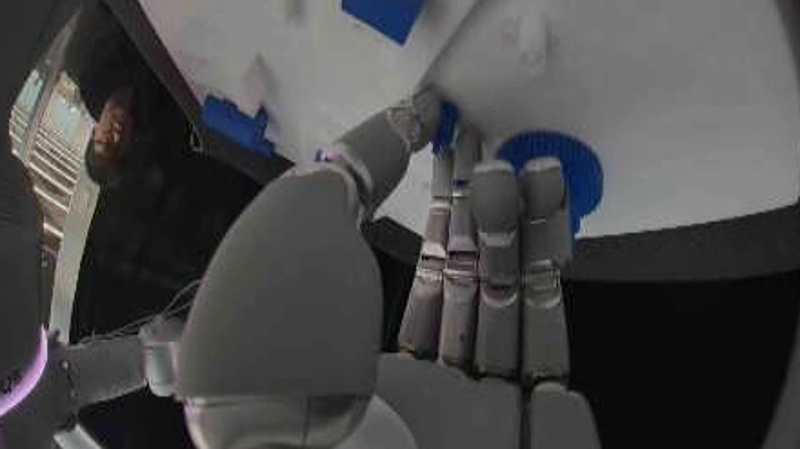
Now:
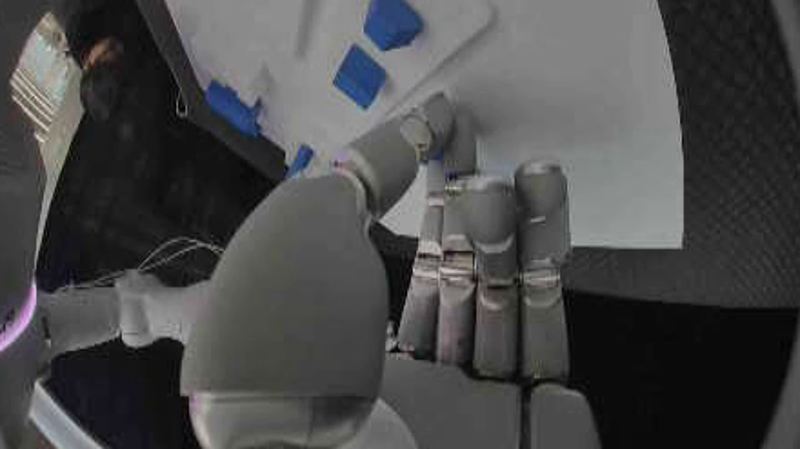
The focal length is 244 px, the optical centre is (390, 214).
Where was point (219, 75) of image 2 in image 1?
[214, 86]
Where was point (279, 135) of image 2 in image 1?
[294, 149]
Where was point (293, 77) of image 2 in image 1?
[294, 57]
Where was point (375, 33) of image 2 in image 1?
out of view
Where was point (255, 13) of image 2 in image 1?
out of view
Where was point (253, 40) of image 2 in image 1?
[237, 19]
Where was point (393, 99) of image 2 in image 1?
[443, 34]
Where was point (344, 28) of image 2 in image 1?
out of view
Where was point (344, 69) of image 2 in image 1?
out of view
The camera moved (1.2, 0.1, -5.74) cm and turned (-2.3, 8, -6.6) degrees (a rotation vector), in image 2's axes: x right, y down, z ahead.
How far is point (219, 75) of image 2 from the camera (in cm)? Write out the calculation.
Same point in image 1: (214, 86)
Lens distortion: too large to triangulate
Depth by eye ≈ 19.7 cm
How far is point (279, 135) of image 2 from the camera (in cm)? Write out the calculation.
Same point in image 1: (294, 149)
Lens distortion: too large to triangulate
Depth by eye ≈ 29.7 cm
